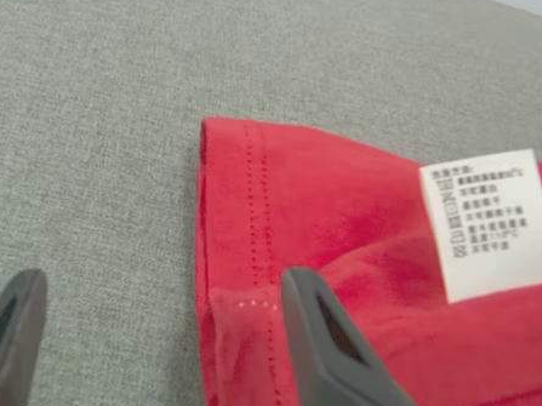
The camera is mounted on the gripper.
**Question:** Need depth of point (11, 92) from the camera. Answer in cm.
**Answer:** The camera is separated from point (11, 92) by 18.6cm.

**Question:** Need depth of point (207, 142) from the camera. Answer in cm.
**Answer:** The camera is separated from point (207, 142) by 18.4cm.

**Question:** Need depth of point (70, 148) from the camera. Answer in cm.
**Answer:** The camera is separated from point (70, 148) by 17.9cm.

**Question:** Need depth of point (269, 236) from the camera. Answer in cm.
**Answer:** The camera is separated from point (269, 236) by 16.9cm.

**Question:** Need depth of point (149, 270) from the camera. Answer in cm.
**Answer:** The camera is separated from point (149, 270) by 16.0cm.

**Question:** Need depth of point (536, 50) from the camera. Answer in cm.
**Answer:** The camera is separated from point (536, 50) by 35.1cm.

